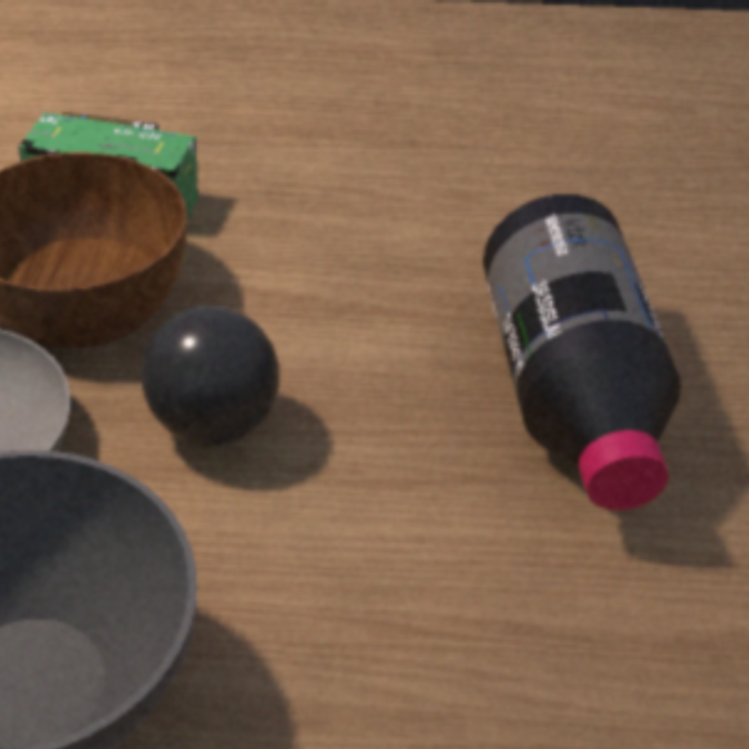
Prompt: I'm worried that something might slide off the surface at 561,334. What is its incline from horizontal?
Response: 36 degrees.

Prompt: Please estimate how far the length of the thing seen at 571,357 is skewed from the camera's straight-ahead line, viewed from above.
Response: 9 degrees.

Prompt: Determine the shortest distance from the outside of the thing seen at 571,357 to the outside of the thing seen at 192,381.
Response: 0.095 m.

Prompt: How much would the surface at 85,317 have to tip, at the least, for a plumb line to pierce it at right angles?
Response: 79 degrees.

